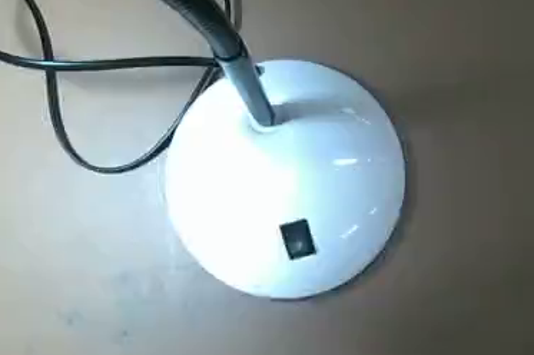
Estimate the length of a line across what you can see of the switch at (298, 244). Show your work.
Real size ≈ 2.0 cm
Edges: (293, 222), (302, 257)
Size in pixels = √((302 − 293)² + (257 − 222)²) = 36 px
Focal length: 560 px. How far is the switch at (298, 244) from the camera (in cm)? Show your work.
Depth = focal length × real size ÷ size in pixels = 560 × 2.0 ÷ 36 = 31.1 cm
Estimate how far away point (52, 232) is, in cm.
33.1
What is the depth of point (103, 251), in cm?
33.1
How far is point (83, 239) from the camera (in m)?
0.331
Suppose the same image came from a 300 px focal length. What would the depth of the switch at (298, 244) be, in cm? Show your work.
Depth = focal length × real size ÷ size in pixels = 300 × 2.0 ÷ 36 = 16.7 cm
